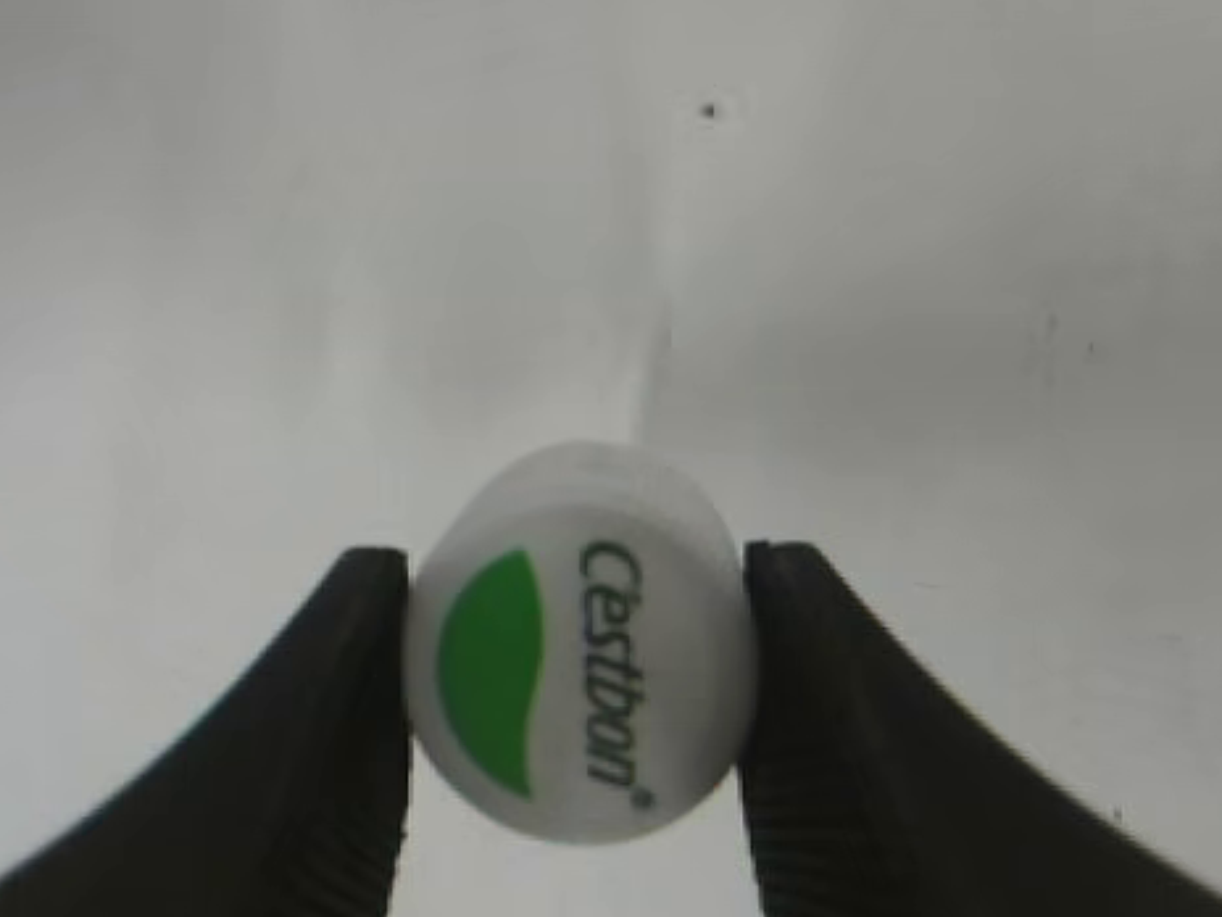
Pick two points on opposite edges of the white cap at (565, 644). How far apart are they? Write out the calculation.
Actual span ~ 2.8 cm
Opposite edges: (404, 644), (754, 644)
Apparent span = 754 - 404 = 350 px
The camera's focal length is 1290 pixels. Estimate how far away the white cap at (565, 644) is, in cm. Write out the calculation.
Distance = focal length * actual span / apparent span = 1290 * 2.8 / 350 = 10.3 cm
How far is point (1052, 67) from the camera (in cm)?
13.5
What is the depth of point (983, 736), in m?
0.086
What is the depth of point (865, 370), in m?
0.141
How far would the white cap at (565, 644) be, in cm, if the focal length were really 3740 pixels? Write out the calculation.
Distance = focal length * actual span / apparent span = 3740 * 2.8 / 350 = 29.9 cm
